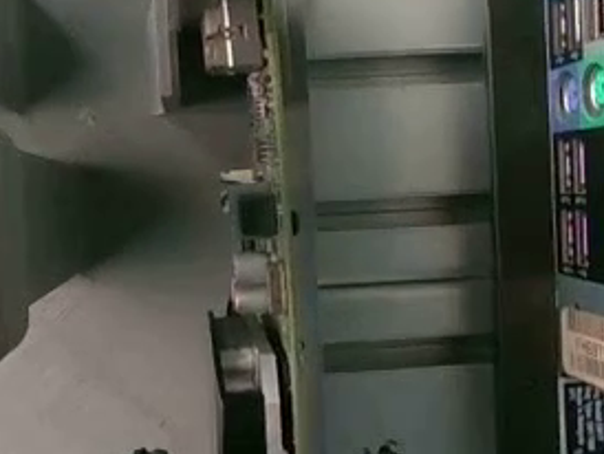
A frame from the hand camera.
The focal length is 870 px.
> the depth at the surface at 477,188 in m? No need to be exact.
The z-distance from the camera to the surface at 477,188 is 0.25 m.
> Estimate, in the real 3D scene, the distance from the surface at 477,188 to the surface at 259,329. Report lengths in m. No need to be exact.
Measured in 3D, the distance from the surface at 477,188 to the surface at 259,329 is 0.10 m.
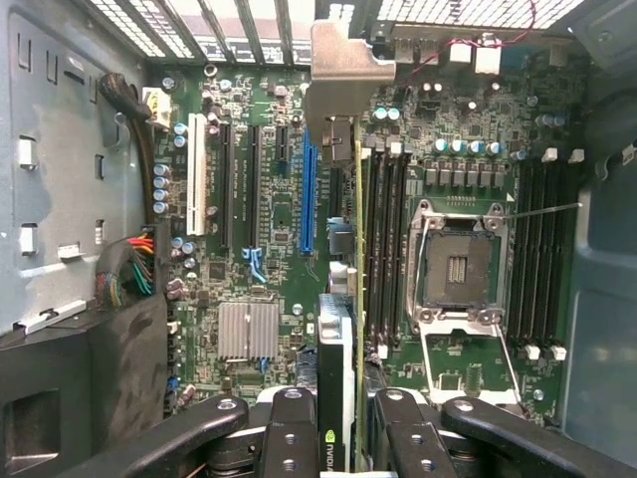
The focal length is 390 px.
> the depth at the surface at 384,148 in m? No need to be exact.
The z-distance from the camera to the surface at 384,148 is 0.29 m.
> Estimate, in the real 3D scene, the distance from the surface at 610,37 to the surface at 384,148. Report lengths in m. No need to be exact.
Measured in 3D, the distance from the surface at 610,37 to the surface at 384,148 is 0.15 m.
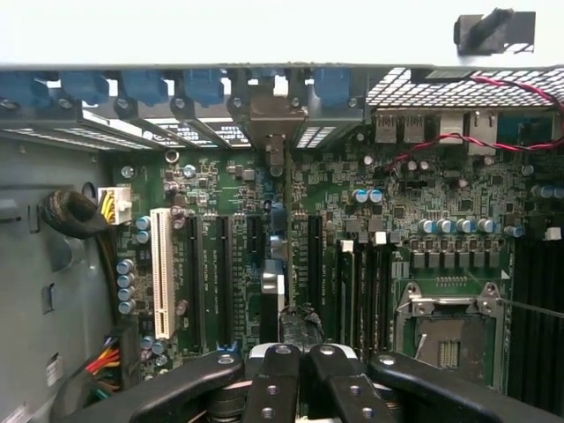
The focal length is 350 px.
> the depth at the surface at 90,260 in m? No need to be exact.
The z-distance from the camera to the surface at 90,260 is 0.22 m.
> Estimate, in the real 3D scene, the distance from the surface at 414,218 to the surface at 269,326. Report lengths in m. No need to be exact.
Measured in 3D, the distance from the surface at 414,218 to the surface at 269,326 is 0.13 m.
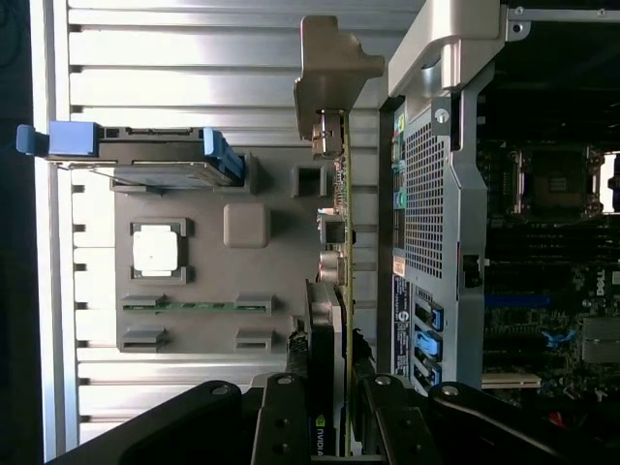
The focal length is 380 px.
> the depth at the surface at 465,232 in m? No need to be exact.
The z-distance from the camera to the surface at 465,232 is 0.23 m.
> Estimate, in the real 3D scene, the distance from the surface at 295,376 to the surface at 101,52. Report lengths in m. No need to be exact.
Measured in 3D, the distance from the surface at 295,376 to the surface at 101,52 is 0.41 m.
